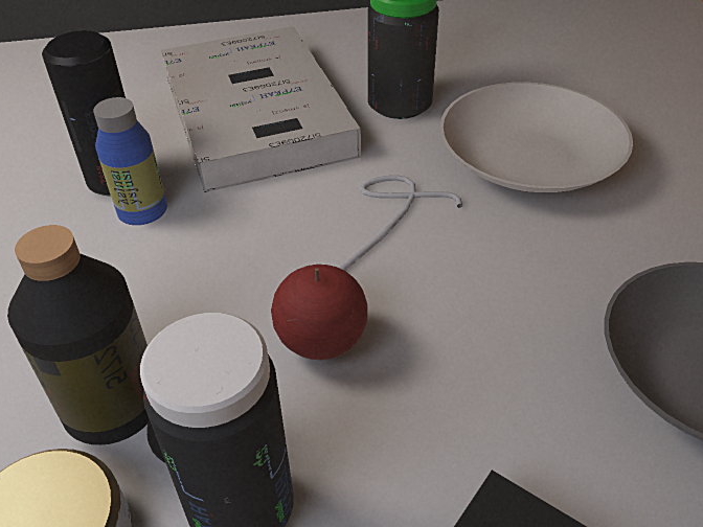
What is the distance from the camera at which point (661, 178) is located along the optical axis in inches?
25.04

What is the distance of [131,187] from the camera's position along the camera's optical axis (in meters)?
0.57

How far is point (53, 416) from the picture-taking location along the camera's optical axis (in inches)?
18.30

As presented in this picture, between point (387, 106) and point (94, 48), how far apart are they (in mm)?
278

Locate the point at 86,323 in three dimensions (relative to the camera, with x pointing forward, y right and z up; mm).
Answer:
(383, -144, -33)

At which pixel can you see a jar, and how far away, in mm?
[219,421], 309 mm

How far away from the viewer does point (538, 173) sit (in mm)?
638

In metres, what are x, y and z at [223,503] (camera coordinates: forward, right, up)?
(0.352, -0.064, -0.119)

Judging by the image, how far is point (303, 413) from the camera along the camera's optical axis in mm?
464

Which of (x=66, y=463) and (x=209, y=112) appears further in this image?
(x=209, y=112)

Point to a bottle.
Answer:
[129, 163]

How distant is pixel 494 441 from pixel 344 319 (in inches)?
4.75

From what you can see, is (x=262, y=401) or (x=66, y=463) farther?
(x=66, y=463)

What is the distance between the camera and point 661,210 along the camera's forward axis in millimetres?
604

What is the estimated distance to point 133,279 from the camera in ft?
1.82

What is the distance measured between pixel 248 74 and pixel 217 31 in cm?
17.5

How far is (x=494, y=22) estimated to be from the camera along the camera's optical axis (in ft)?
2.81

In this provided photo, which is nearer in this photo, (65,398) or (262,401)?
(262,401)

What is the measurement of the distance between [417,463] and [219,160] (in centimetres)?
31.9
